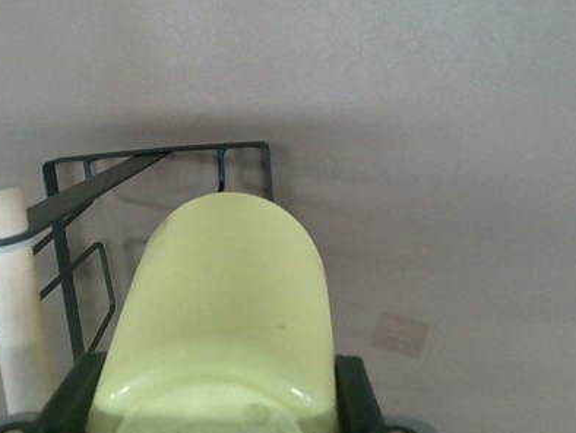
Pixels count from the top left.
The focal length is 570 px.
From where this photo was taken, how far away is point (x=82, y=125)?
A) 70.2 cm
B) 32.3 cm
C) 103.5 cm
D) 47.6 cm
B) 32.3 cm
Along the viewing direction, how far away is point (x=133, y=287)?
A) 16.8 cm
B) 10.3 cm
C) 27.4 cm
A) 16.8 cm
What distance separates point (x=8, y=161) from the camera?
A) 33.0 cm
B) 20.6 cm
A) 33.0 cm
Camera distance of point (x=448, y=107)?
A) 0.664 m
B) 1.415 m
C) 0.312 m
C) 0.312 m
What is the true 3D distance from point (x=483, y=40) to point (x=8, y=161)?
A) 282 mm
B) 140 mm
A) 282 mm
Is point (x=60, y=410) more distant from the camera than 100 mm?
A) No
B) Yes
B) Yes
